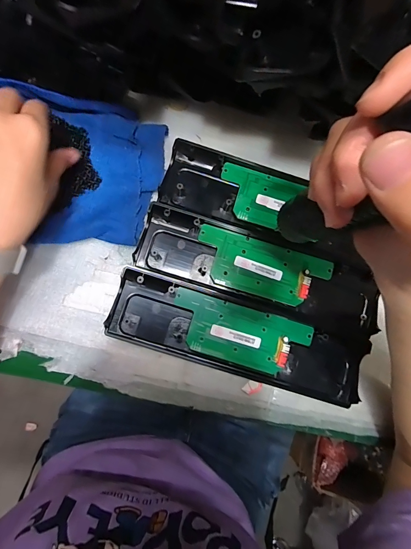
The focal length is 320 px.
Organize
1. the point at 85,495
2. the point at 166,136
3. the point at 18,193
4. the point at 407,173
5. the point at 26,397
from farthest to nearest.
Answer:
the point at 26,397 > the point at 166,136 > the point at 85,495 > the point at 18,193 > the point at 407,173

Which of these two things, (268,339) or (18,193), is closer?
(18,193)

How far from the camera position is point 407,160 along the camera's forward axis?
0.095 meters

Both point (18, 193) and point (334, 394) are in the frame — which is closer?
point (18, 193)

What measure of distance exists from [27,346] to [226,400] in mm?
199

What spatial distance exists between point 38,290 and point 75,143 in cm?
15.1

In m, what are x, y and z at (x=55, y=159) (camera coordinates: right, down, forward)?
(-0.130, -0.099, 0.279)

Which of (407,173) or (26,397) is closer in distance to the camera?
(407,173)

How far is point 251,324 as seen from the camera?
0.312 meters

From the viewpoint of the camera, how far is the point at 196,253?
328 mm

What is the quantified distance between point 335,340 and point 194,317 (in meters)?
0.144

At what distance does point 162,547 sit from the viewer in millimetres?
255

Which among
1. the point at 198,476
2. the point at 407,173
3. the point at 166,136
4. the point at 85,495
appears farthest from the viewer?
the point at 198,476

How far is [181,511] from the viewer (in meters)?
0.285

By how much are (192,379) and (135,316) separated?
0.083m

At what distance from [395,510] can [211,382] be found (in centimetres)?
17.1

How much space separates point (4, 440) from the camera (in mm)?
977

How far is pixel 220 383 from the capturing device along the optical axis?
315 millimetres

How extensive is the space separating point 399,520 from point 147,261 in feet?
0.950

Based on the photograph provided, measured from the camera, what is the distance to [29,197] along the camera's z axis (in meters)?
0.234

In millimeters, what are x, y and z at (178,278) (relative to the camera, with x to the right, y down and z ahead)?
(-27, 4, 321)

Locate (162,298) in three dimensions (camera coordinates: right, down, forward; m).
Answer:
(-0.042, 0.024, 0.315)

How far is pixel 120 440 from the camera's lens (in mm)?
447
